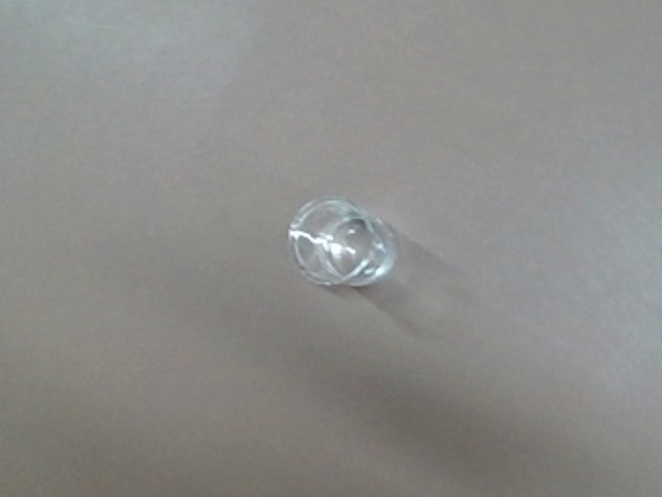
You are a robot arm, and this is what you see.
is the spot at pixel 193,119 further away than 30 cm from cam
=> yes
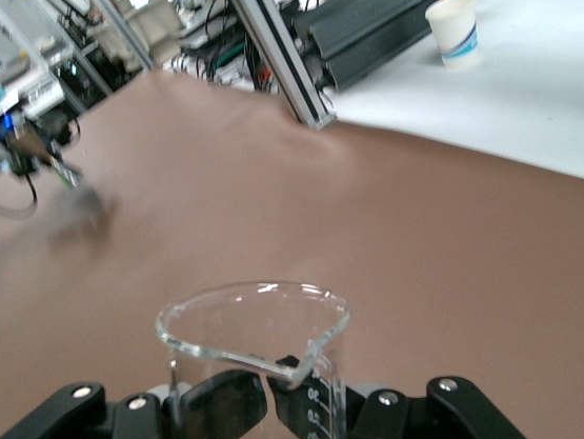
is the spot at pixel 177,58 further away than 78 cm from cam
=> yes
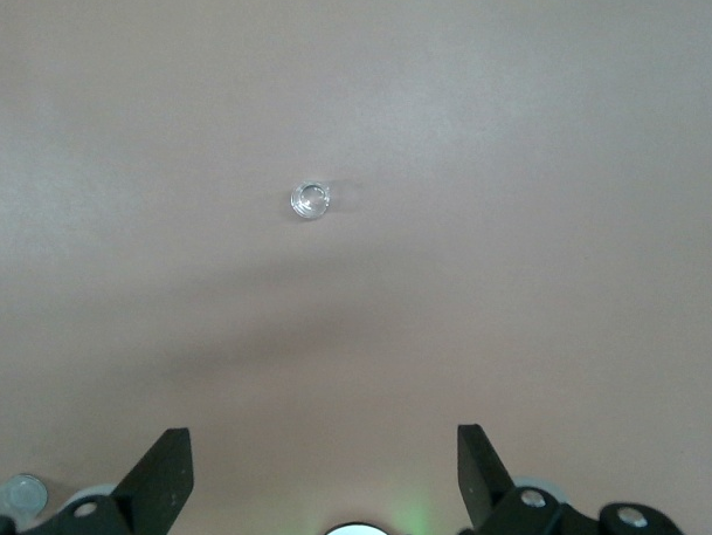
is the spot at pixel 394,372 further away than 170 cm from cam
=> no
